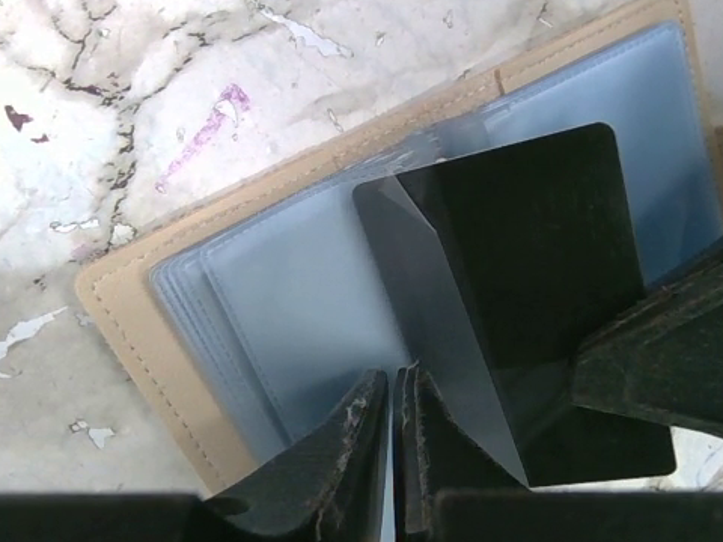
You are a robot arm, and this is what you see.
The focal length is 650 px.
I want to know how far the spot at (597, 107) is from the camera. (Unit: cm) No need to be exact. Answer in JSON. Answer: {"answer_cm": 16}
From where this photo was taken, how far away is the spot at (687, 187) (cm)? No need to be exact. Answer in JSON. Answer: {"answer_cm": 16}
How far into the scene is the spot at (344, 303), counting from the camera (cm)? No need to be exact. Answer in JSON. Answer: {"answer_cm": 15}
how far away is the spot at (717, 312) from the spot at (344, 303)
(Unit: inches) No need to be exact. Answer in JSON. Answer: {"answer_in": 3}
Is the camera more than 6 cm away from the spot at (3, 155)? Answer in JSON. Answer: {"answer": true}
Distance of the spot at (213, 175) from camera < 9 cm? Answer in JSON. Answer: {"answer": false}
